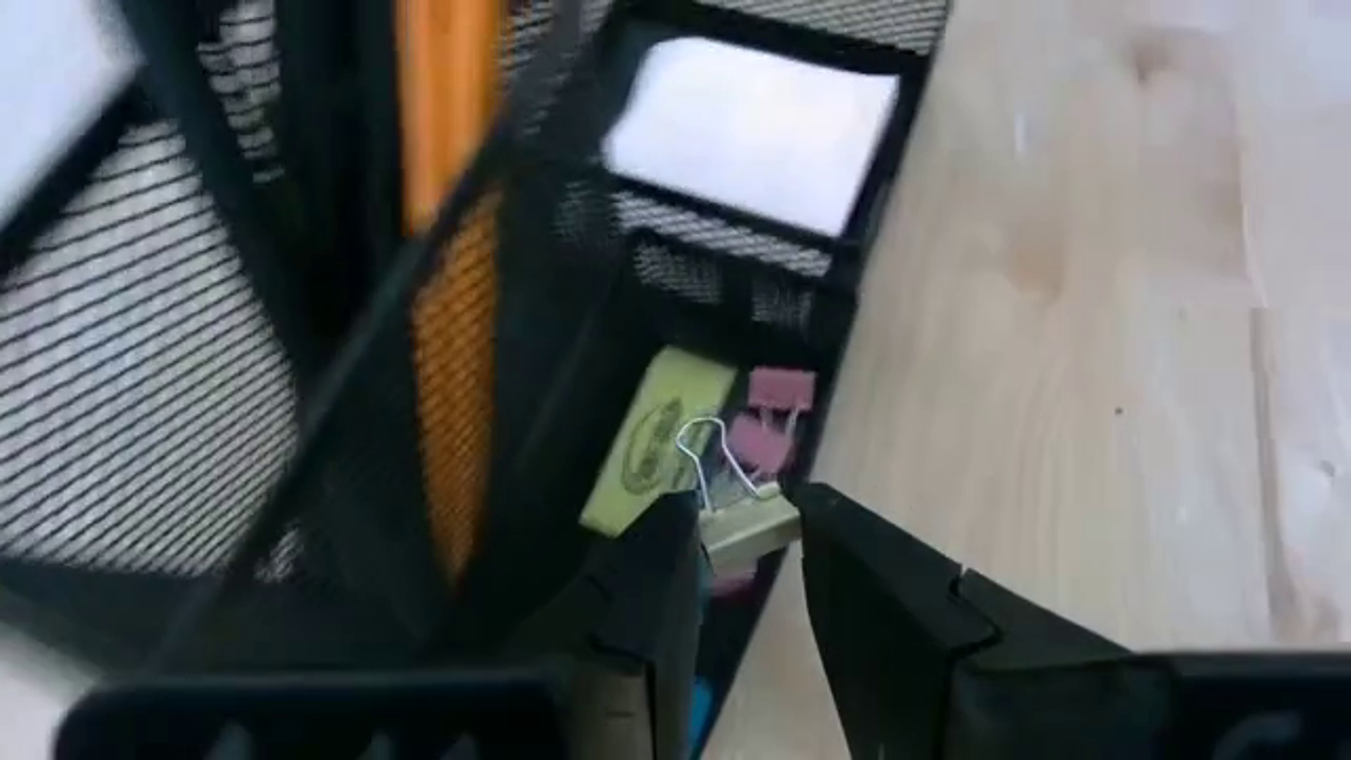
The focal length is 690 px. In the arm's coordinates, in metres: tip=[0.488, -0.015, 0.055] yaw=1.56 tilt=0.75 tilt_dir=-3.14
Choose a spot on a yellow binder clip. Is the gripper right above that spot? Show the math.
Yellow binder clip: pixel (748, 528)
Going straight down, the gripper lands at: (744, 507)
Gap right in the picture ≈ 0.000 m
Gap up in the picture ≈ -0.005 m
Picture right, in the arm's axes = (cos(yaw), sin(yaw)) = (cos(1.56), sin(1.56)) = (0.011, 1.000)
Picture up, in the arm's axes = (-sin(yaw), cos(yaw)) = (-1.000, 0.011)
Move = gap right · picture right + gap up · picture up = 0.000 · (0.011, 1.000) + (-0.005) · (-1.000, 0.011) = (0.005, 0.000) m
New position = tip + move = (0.488, -0.015) + (0.005, 0.000) = (0.493, -0.015) m
Length of the move = √(0.005² + 0.000²) = 0.005 m
Lined up (within 0.02 m)? 0.005 < 0.02, so yes
